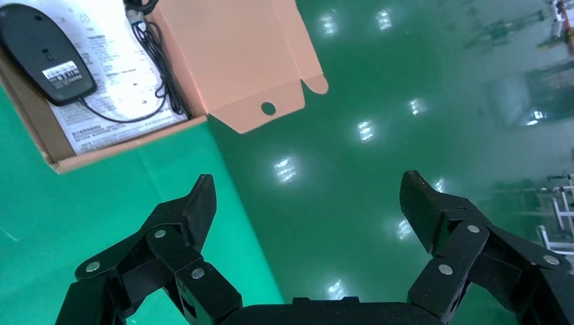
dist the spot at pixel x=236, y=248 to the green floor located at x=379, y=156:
16.0 inches
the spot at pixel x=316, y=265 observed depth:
21.0 inches
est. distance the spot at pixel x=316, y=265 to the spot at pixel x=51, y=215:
15.6 inches
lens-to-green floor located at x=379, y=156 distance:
27.2 inches
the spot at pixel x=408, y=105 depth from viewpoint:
31.2 inches
